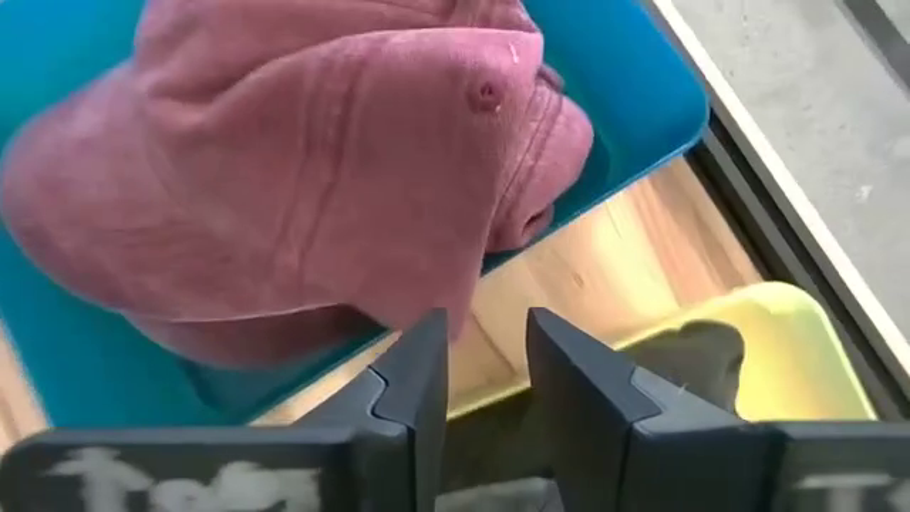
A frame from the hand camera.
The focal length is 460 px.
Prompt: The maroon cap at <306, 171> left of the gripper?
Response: yes

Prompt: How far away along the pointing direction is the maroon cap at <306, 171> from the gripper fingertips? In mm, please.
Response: 36

